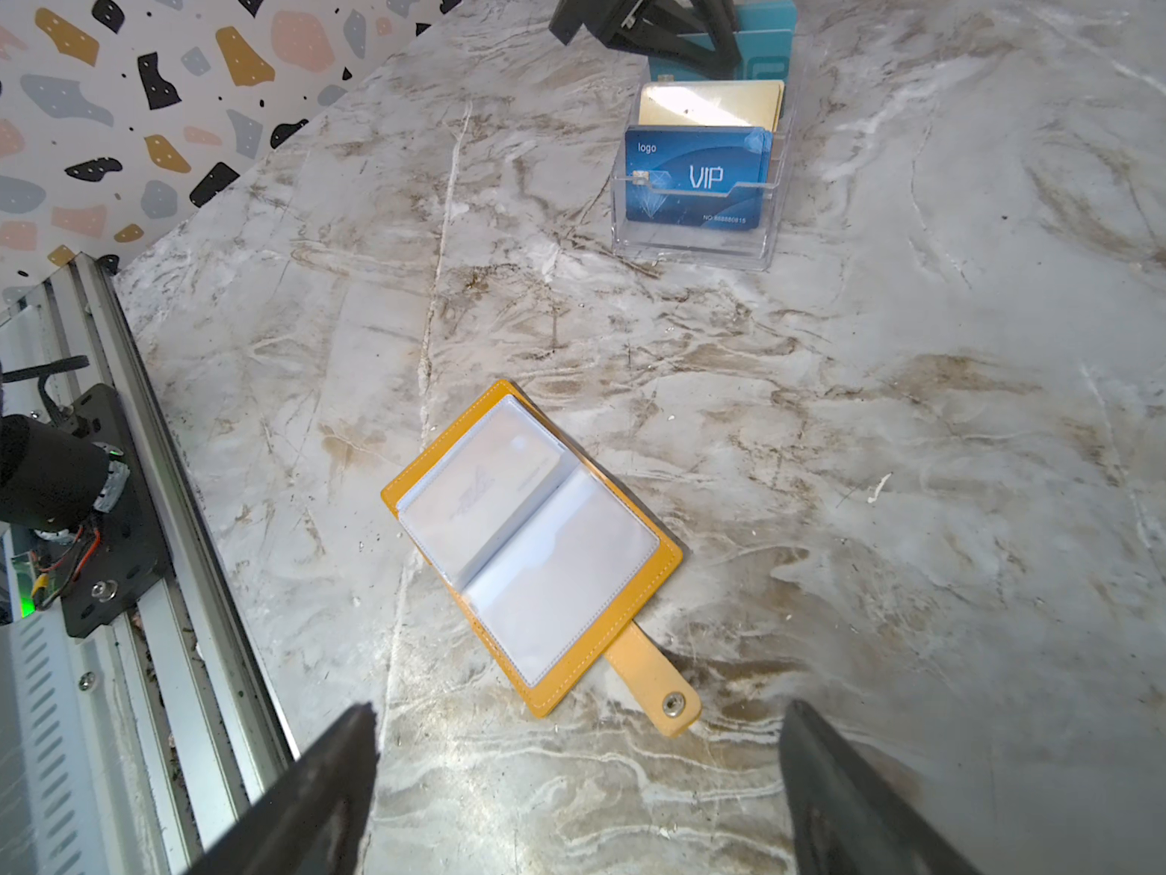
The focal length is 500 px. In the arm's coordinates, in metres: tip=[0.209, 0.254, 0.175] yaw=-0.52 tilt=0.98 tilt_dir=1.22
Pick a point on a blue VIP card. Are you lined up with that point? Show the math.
Blue VIP card: at (701, 163)
Where the gripper would land if lowered vertically: (657, 732)
Error right in the image ~ 0.056 m
Error up in the image ~ 0.290 m
Image right, in the arm's axes = (cos(yaw), sin(yaw)) = (cos(-0.52), sin(-0.52)) = (0.868, -0.497)
Image up, in the arm's axes = (-sin(yaw), cos(yaw)) = (0.497, 0.868)
Move = error right * image right + error up * image up = 0.056 * (0.868, -0.497) + 0.290 * (0.497, 0.868) = (0.193, 0.224) m
Goal = tip + move = (0.209, 0.254) + (0.193, 0.224) = (0.402, 0.478) m
Length of the move = sqrt(0.193**2 + 0.224**2) = 0.296 m
Lined up (within 0.02 m)? 0.296 >= 0.02, so no
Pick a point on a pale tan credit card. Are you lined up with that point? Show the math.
Pale tan credit card: at (701, 104)
Where the gripper would land if lowered vertically: (657, 732)
Error right in the image ~ 0.060 m
Error up in the image ~ 0.321 m
Image right, in the arm's axes = (cos(yaw), sin(yaw)) = (cos(-0.52), sin(-0.52)) = (0.868, -0.497)
Image up, in the arm's axes = (-sin(yaw), cos(yaw)) = (0.497, 0.868)
Move = error right * image right + error up * image up = 0.060 * (0.868, -0.497) + 0.321 * (0.497, 0.868) = (0.212, 0.249) m
Goal = tip + move = (0.209, 0.254) + (0.212, 0.249) = (0.421, 0.503) m
Length of the move = sqrt(0.212**2 + 0.249**2) = 0.327 m
Lined up (within 0.02 m)? 0.327 >= 0.02, so no
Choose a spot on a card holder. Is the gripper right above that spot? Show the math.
Card holder: at (551, 558)
Where the gripper would land if lowered vertically: (657, 732)
Error right in the image ~ -0.049 m
Error up in the image ~ 0.077 m
Image right, in the arm's axes = (cos(yaw), sin(yaw)) = (cos(-0.52), sin(-0.52)) = (0.868, -0.497)
Image up, in the arm's axes = (-sin(yaw), cos(yaw)) = (0.497, 0.868)
Move = error right * image right + error up * image up = -0.049 * (0.868, -0.497) + 0.077 * (0.497, 0.868) = (-0.004, 0.091) m
Goal = tip + move = (0.209, 0.254) + (-0.004, 0.091) = (0.205, 0.345) m
Length of the move = sqrt((-0.004)**2 + 0.091**2) = 0.091 m
Lined up (within 0.02 m)? 0.091 >= 0.02, so no
